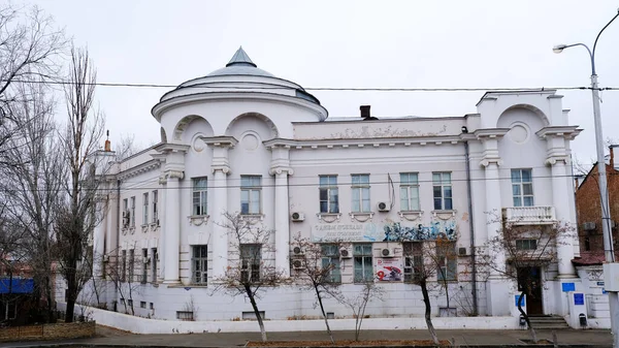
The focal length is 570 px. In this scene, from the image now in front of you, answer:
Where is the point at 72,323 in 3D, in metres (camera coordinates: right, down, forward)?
(-9.85, 6.22, 23.72)

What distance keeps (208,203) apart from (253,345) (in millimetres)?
8484

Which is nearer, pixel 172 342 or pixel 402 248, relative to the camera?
pixel 172 342

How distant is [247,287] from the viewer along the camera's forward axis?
2081 centimetres

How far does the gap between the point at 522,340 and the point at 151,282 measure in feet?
59.5

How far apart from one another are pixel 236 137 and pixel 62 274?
9.82 meters

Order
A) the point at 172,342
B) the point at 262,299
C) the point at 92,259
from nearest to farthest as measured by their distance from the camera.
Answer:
1. the point at 172,342
2. the point at 262,299
3. the point at 92,259

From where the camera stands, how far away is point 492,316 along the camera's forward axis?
24562 mm

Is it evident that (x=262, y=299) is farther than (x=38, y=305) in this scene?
No

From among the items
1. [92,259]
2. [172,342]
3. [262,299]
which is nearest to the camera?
[172,342]

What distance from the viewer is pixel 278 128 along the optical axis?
27062 millimetres

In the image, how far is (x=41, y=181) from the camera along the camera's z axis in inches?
1093

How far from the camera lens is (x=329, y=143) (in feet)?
88.8

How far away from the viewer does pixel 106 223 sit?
3662 centimetres

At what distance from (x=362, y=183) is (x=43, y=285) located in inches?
601

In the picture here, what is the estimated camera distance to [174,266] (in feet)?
88.0

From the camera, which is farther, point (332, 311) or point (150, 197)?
point (150, 197)

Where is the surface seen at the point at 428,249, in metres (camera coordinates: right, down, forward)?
(5.36, 3.39, 25.66)

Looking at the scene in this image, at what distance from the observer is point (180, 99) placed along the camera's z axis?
27.5m

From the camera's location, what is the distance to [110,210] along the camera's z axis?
36.3m

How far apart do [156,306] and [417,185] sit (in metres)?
13.8

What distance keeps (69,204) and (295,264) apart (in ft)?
36.0

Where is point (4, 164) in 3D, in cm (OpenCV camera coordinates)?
(-914, -28, 1709)
